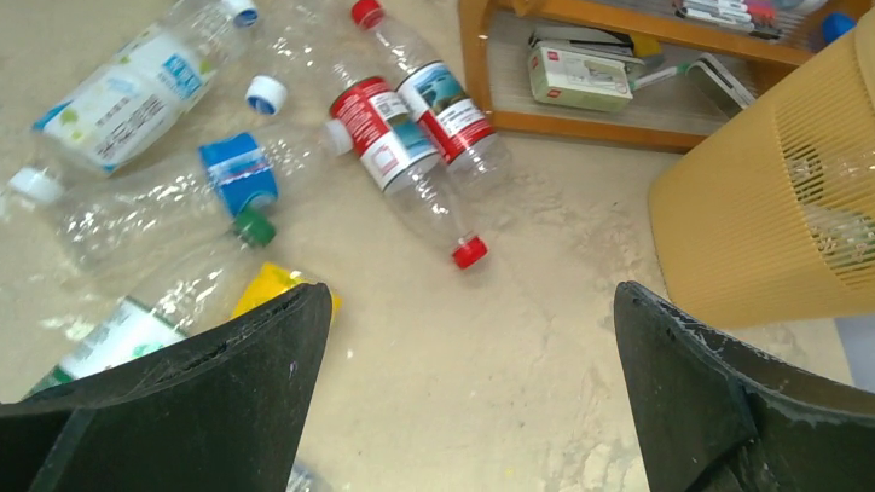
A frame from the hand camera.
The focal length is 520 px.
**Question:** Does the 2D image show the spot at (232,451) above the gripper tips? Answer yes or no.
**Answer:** No.

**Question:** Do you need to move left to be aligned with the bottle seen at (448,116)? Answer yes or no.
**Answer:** yes

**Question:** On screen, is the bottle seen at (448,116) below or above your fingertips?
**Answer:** The bottle seen at (448,116) appears above the fingertips in the image.

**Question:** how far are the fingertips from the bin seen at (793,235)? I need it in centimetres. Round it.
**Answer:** Something like 38 cm.

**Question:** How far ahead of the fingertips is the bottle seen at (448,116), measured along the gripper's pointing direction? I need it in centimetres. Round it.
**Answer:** Around 31 cm forward.

